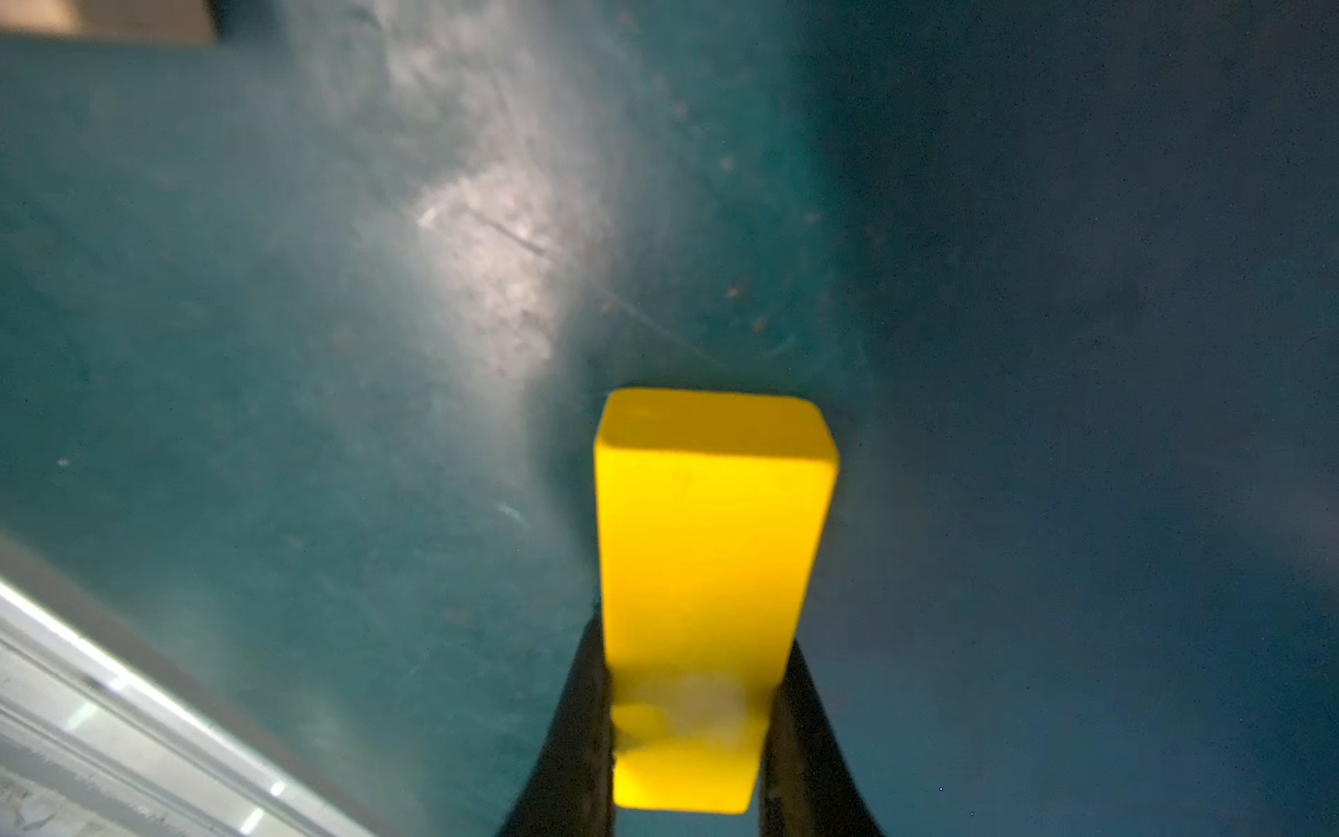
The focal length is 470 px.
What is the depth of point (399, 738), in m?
0.12
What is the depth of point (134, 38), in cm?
5.0
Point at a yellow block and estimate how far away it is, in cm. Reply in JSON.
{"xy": [713, 466], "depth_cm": 5.6}
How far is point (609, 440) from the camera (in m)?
0.06
